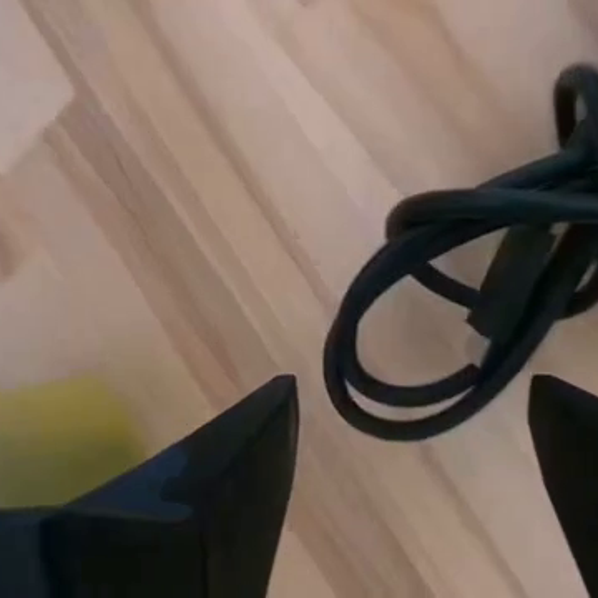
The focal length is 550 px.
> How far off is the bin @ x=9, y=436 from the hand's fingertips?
about 10.9 centimetres
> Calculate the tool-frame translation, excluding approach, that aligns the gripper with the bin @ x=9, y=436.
left 10.4 centimetres, down 2.5 centimetres
